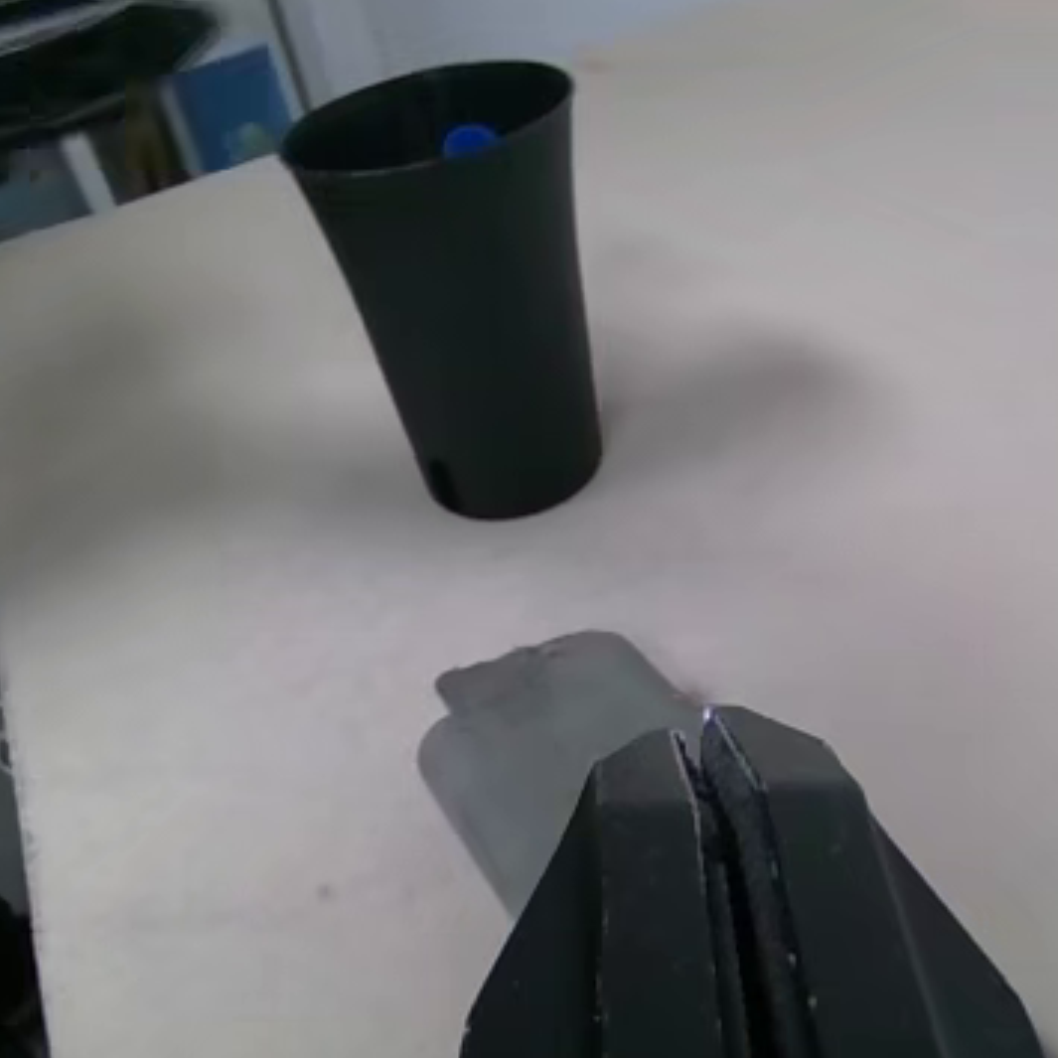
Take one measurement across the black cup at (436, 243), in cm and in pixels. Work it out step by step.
Actual size: about 12.8 cm
Endpoints: (422, 74), (459, 513)
Apparent size = sqrt((459 - 422)^2 + (513 - 74)^2) = 441 px
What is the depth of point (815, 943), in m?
0.066
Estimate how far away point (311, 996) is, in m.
0.253
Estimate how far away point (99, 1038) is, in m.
0.258
